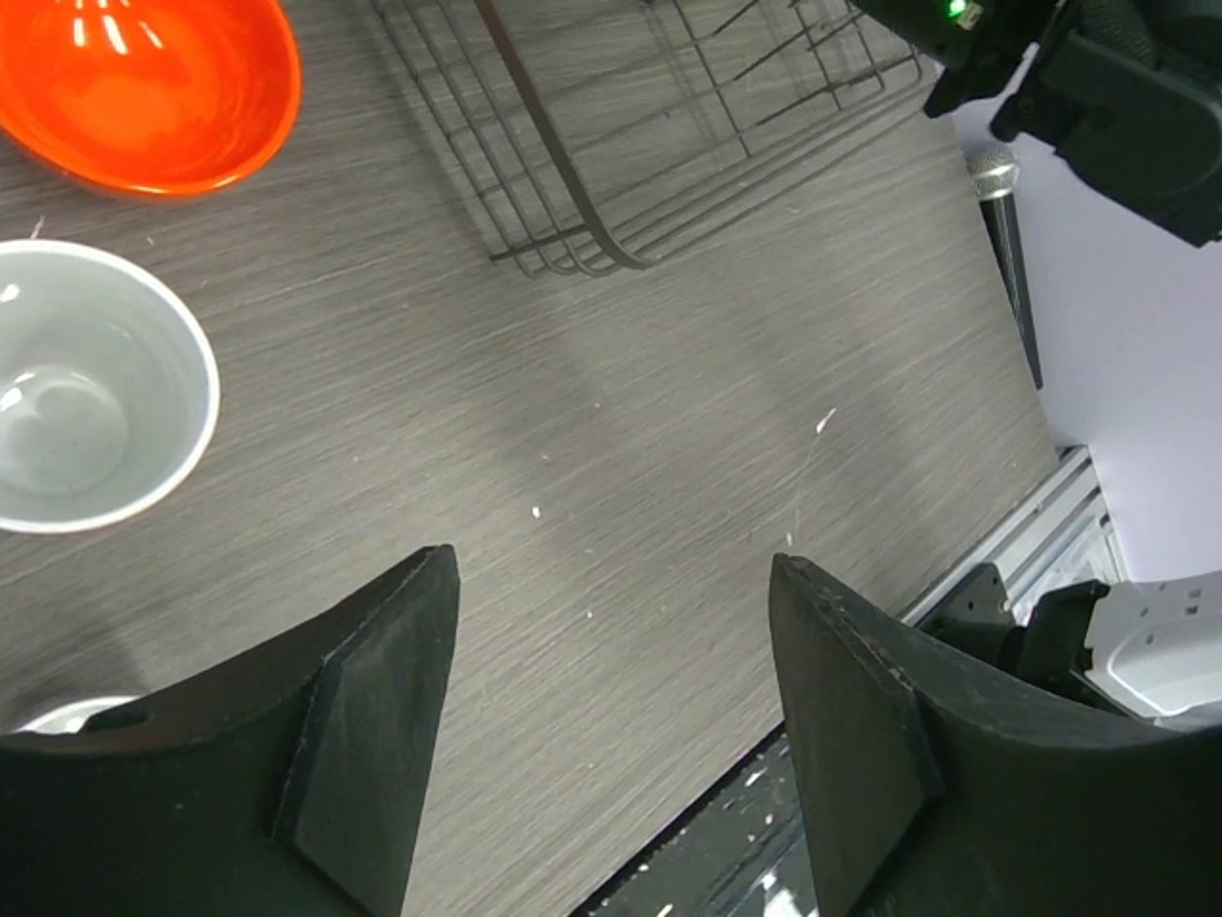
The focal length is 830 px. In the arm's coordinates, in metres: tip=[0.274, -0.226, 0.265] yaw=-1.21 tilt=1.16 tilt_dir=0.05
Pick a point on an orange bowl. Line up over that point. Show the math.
Orange bowl: pixel (144, 90)
Spot straight below the gripper: (277, 591)
Offset right in the picture ≈ -0.071 m
Offset up in the picture ≈ 0.187 m
Picture right, in the arm's axes = (cos(yaw), sin(yaw)) = (cos(-1.21), sin(-1.21)) = (0.353, -0.936)
Picture up, in the arm's axes = (-sin(yaw), cos(yaw)) = (0.936, 0.353)
Move = offset right · picture right + offset up · picture up = -0.071 · (0.353, -0.936) + 0.187 · (0.936, 0.353) = (0.150, 0.132) m
Target = tip + move = (0.274, -0.226) + (0.150, 0.132) = (0.424, -0.094) m
Length of the move = √(0.150² + 0.132²) = 0.200 m
Lined up before moving (within 0.02 m)? 0.200 ≥ 0.02, so no
